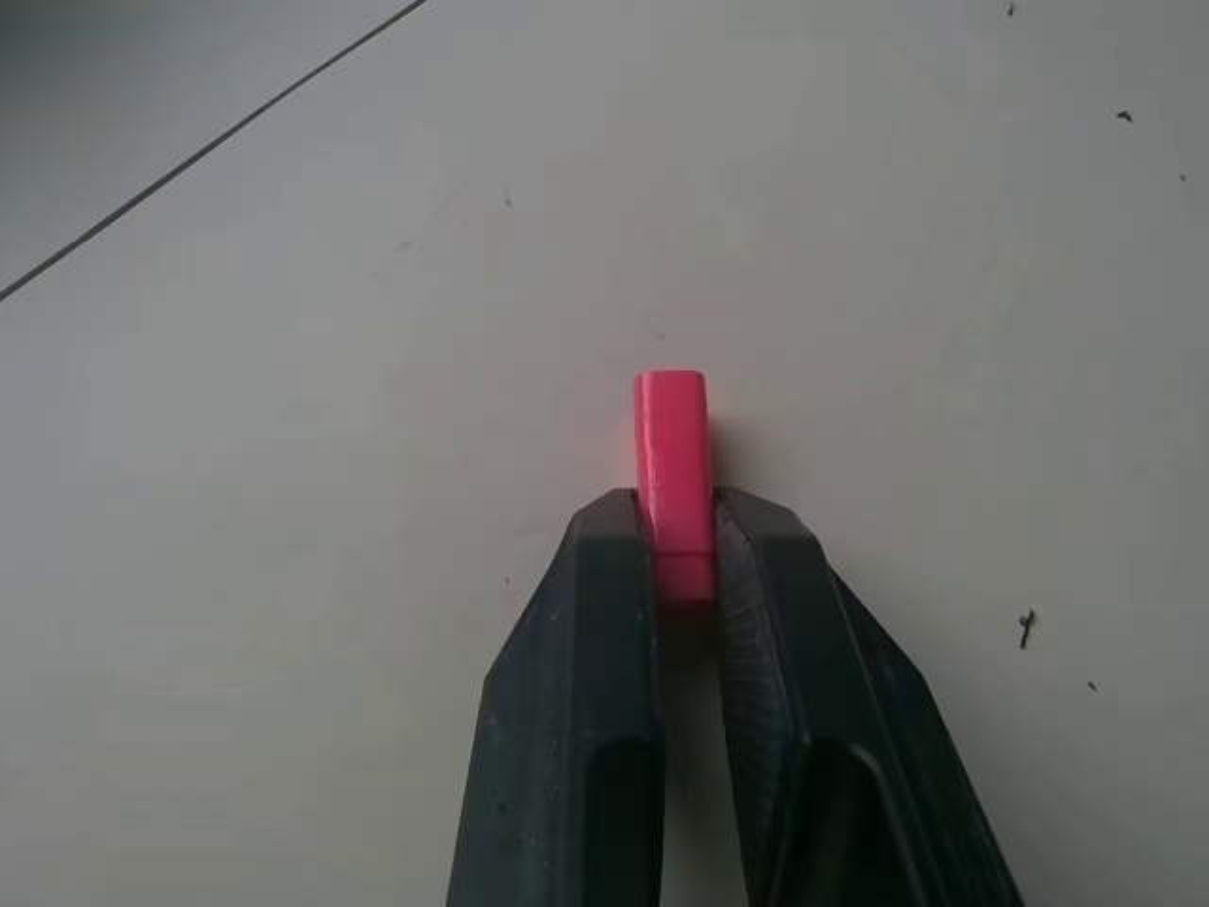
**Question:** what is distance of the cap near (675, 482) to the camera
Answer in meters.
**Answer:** 0.095

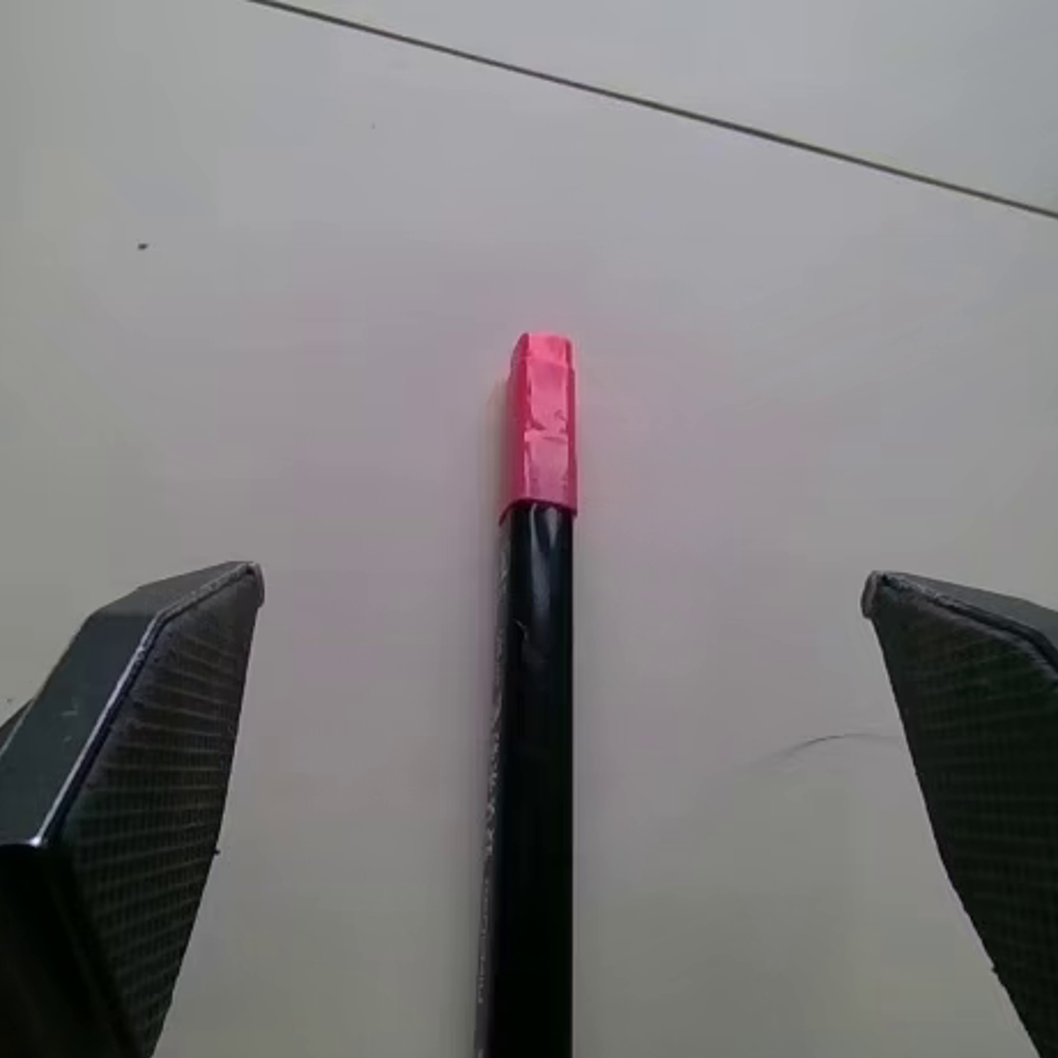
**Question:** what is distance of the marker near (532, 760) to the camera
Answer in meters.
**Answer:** 0.116

